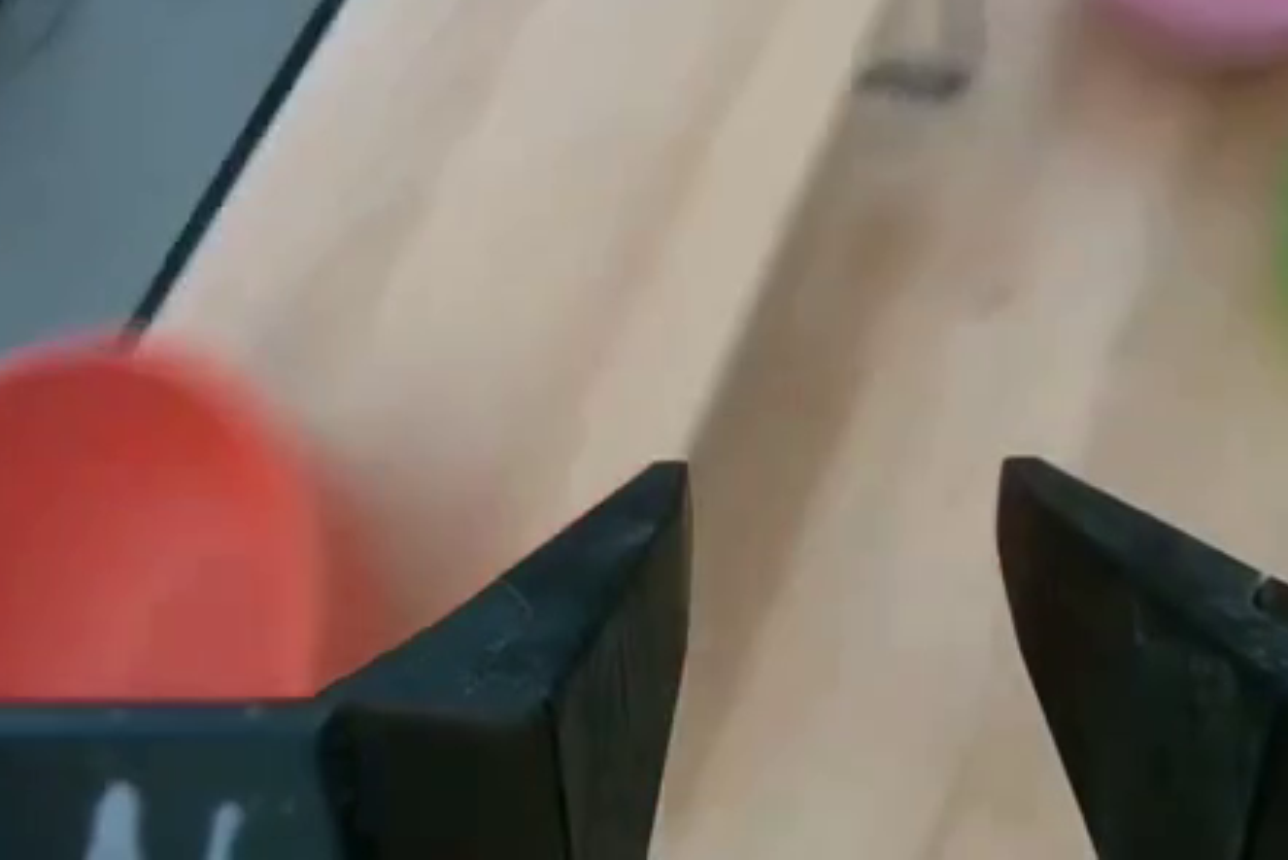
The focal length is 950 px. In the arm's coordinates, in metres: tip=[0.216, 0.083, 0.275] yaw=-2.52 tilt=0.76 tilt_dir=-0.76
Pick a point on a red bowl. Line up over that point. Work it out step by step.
Red bowl: pixel (74, 534)
Where the gripper would land: (927, 669)
Gap right in the picture ~ -0.242 m
Gap up in the picture ~ 0.032 m
Picture right, in the arm's axes = (cos(yaw), sin(yaw)) = (cos(-2.52), sin(-2.52)) = (-0.813, -0.582)
Picture up, in the arm's axes = (-sin(yaw), cos(yaw)) = (0.582, -0.813)
Move = gap right * picture right + gap up * picture up = -0.242 * (-0.813, -0.582) + 0.032 * (0.582, -0.813) = (0.215, 0.115) m
Goal = tip + move = (0.216, 0.083) + (0.215, 0.115) = (0.431, 0.198) m
Distance to move = sqrt(0.215**2 + 0.115**2) = 0.244 m
Already lined up (within 0.02 m)? 0.244 >= 0.02, so no
